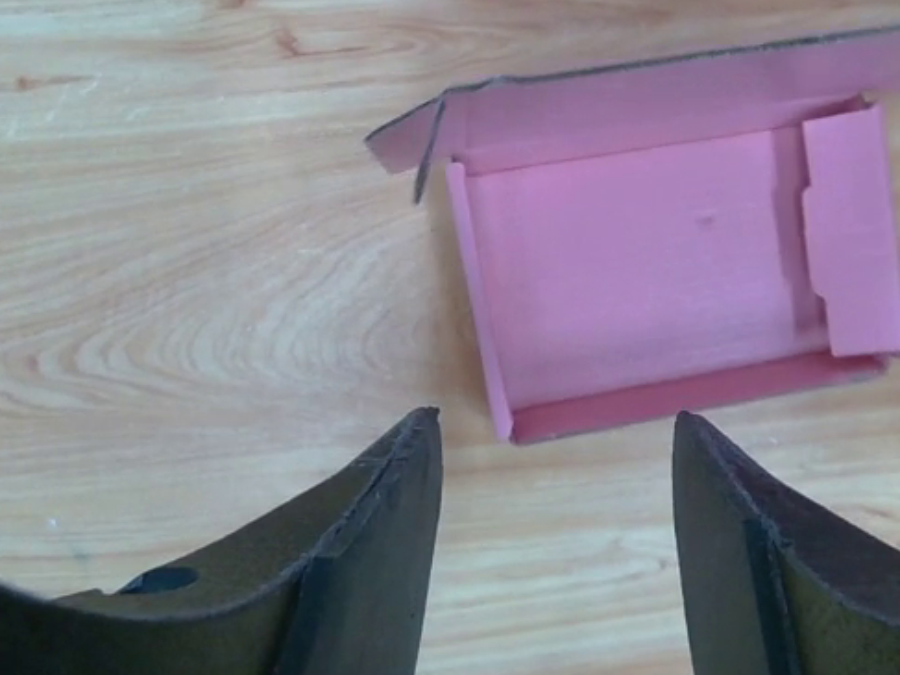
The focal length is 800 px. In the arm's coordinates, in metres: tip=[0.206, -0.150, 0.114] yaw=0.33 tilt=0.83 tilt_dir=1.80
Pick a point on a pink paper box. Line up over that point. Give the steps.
Pink paper box: at (671, 185)
Where the gripper would land: (518, 366)
Gap right in the image ≈ 0.049 m
Gap up in the image ≈ 0.058 m
Image right, in the arm's axes = (cos(yaw), sin(yaw)) = (cos(0.33), sin(0.33)) = (0.946, 0.324)
Image up, in the arm's axes = (-sin(yaw), cos(yaw)) = (-0.324, 0.946)
Move = gap right × image right + gap up × image up = 0.049 × (0.946, 0.324) + 0.058 × (-0.324, 0.946) = (0.028, 0.071) m
New position = tip + move = (0.206, -0.150) + (0.028, 0.071) = (0.234, -0.079) m
Length of the move = √(0.028² + 0.071²) = 0.076 m
Already lined up (within 0.02 m)? 0.076 ≥ 0.02, so no
